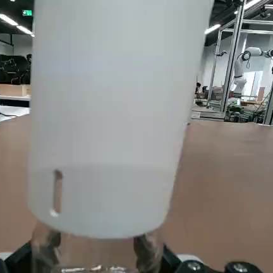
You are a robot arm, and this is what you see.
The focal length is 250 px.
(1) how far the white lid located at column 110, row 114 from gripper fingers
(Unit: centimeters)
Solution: 9.8 cm
